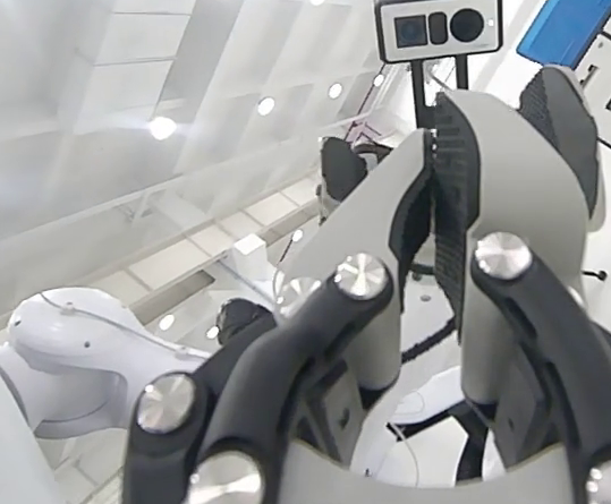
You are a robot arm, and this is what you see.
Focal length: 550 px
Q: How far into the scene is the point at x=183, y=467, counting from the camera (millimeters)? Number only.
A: 85
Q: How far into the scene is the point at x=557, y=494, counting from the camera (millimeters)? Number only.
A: 70
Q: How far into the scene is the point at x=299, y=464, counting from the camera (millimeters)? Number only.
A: 79
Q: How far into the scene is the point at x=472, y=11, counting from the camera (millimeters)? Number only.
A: 241
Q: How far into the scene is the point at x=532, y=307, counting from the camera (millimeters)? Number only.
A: 87
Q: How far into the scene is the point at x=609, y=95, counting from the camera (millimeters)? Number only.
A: 1781
